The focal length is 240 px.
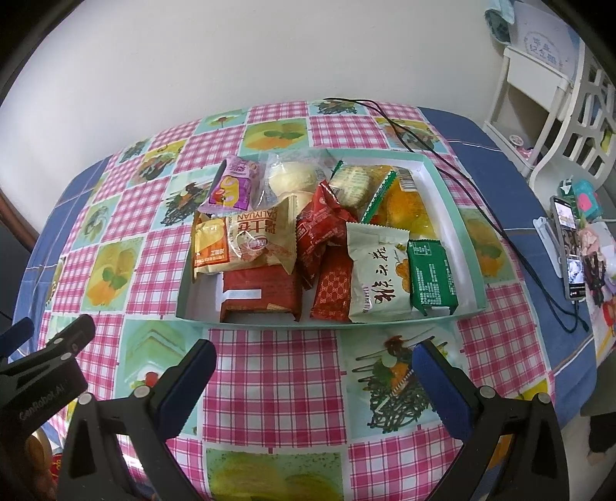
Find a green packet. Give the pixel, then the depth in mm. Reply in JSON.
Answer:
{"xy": [431, 278], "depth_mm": 194}

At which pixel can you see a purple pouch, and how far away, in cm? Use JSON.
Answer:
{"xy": [233, 185], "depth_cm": 24.6}

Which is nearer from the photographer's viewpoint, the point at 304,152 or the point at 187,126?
the point at 304,152

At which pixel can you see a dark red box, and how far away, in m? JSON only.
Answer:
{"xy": [262, 293], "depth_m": 0.196}

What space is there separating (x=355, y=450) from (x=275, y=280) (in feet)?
0.518

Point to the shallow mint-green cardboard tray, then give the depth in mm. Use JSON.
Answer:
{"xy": [458, 231], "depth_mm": 229}

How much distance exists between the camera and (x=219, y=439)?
0.153 m

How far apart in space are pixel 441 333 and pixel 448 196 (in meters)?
0.164

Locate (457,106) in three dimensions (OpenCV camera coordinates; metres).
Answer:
(0.386, -0.438, 0.424)

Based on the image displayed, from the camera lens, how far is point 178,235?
0.270 meters

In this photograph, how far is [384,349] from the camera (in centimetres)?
19.4

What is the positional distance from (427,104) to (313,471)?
2.332 feet

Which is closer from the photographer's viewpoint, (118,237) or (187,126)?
(118,237)

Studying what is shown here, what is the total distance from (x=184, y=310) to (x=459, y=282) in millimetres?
277

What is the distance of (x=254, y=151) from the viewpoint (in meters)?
0.338

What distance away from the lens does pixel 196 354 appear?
0.285 ft

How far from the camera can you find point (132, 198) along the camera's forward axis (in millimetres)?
320

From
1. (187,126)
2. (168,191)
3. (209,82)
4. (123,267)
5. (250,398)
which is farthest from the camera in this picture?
(187,126)

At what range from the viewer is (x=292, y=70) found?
375 mm

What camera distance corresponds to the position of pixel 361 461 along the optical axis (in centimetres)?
14.1

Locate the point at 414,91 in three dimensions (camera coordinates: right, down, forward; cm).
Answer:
(24.6, -43.5, 41.1)
